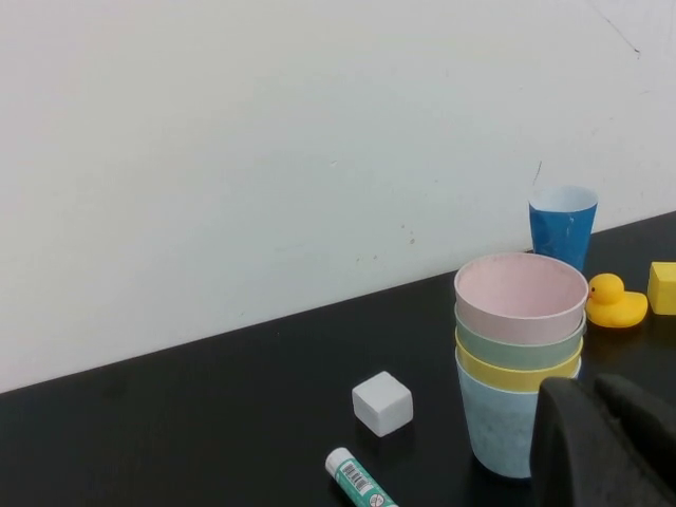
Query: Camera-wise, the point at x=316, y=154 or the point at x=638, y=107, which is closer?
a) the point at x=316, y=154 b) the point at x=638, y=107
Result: a
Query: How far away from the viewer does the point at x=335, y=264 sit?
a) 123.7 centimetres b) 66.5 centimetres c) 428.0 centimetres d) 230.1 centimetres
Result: b
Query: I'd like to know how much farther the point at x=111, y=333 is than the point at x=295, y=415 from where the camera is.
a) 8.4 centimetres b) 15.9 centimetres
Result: a
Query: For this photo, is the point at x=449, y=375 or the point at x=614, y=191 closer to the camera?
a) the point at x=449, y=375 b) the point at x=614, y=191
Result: a
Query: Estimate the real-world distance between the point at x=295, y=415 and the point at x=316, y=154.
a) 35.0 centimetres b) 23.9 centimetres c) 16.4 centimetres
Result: b
